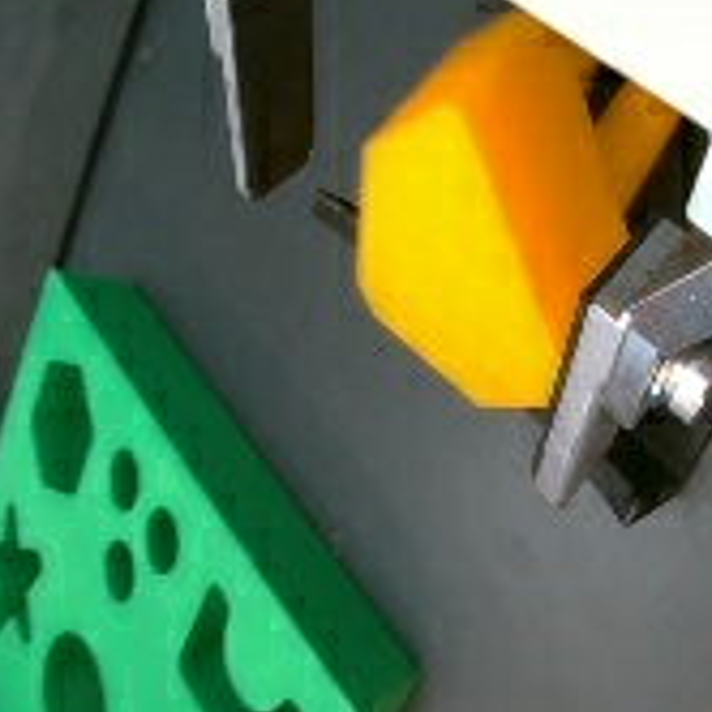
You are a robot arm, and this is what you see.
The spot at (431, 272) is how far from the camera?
17.5 centimeters.
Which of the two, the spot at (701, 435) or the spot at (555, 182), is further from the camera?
The spot at (701, 435).
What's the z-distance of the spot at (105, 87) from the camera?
38.5 centimeters.
